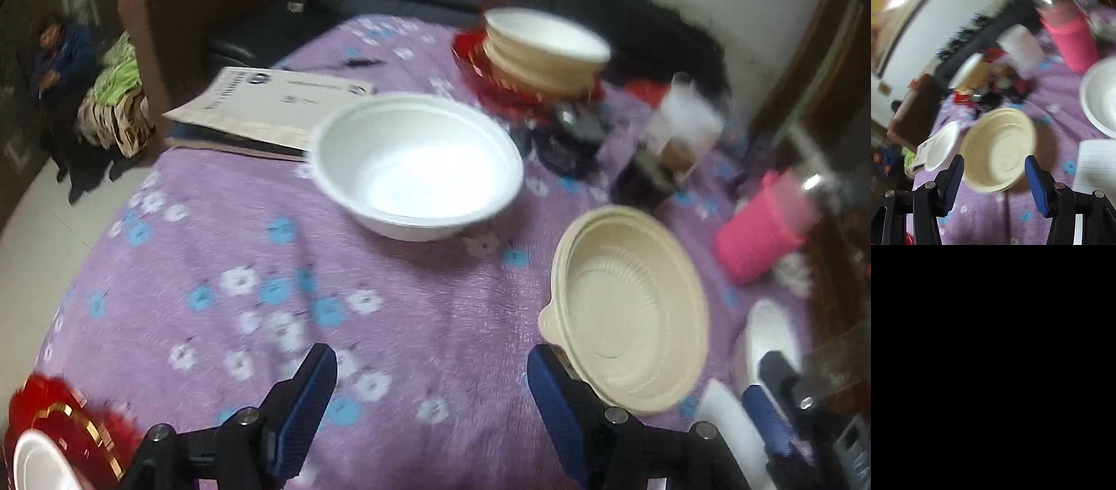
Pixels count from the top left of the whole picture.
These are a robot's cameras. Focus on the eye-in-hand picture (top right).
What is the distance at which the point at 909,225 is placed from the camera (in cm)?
31.6

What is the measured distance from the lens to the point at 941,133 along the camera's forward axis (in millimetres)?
401

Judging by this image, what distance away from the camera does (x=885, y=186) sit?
6.816 ft

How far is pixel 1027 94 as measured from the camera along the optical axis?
30.1cm

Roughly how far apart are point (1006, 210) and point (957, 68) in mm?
1425

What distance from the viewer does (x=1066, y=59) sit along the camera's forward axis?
8.99 inches

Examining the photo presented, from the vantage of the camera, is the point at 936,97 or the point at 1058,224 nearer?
the point at 1058,224

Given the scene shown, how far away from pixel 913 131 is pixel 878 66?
4.531 feet

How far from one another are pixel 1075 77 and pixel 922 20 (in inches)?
66.82

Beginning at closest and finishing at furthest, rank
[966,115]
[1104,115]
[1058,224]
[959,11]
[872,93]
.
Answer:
[1058,224] → [1104,115] → [966,115] → [959,11] → [872,93]

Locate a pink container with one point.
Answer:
(1072, 39)

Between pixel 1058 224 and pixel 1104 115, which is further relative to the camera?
pixel 1104 115

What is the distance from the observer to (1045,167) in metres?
0.190

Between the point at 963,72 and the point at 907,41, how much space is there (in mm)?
1531

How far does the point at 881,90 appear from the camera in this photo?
189.7 centimetres

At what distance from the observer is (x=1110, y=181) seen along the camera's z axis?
10.7cm

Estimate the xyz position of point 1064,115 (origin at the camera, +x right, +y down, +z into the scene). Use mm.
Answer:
(117, -11, 212)

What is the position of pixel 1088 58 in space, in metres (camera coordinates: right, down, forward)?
(0.166, -0.112, 0.191)
